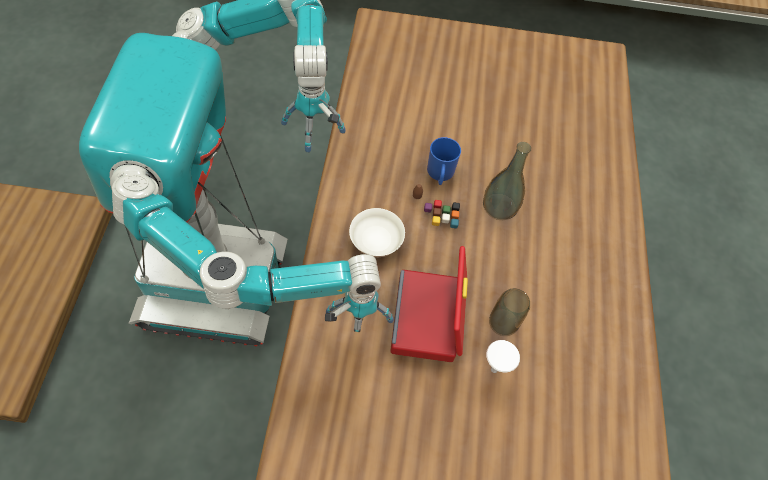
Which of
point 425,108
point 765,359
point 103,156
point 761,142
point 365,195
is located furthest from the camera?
point 761,142

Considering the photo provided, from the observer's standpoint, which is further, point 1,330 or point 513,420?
point 1,330

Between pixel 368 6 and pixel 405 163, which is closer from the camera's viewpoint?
pixel 405 163

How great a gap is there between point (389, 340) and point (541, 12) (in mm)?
2525

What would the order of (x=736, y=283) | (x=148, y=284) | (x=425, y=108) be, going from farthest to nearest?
(x=736, y=283)
(x=148, y=284)
(x=425, y=108)

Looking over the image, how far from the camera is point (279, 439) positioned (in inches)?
56.91

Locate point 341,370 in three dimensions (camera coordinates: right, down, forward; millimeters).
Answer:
(-104, 318, 1538)

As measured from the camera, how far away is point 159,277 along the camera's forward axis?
222.4 centimetres

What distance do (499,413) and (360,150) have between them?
0.854 m

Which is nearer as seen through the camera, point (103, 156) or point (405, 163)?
point (103, 156)

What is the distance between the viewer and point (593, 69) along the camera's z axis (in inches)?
83.71

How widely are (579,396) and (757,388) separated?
1304mm

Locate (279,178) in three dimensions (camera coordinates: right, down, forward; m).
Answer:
(-0.458, -0.270, 2.764)

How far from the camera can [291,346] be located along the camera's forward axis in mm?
1560

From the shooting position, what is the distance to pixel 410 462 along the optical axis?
1.439 m

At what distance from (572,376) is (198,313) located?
4.417ft

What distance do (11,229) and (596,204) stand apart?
7.107ft

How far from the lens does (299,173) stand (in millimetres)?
2785

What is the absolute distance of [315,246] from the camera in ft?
5.606

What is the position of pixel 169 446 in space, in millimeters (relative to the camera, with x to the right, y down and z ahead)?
(-737, 710, 2166)

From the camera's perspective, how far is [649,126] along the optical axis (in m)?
3.065

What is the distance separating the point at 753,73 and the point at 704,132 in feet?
1.852

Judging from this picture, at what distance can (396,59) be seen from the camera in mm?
2089
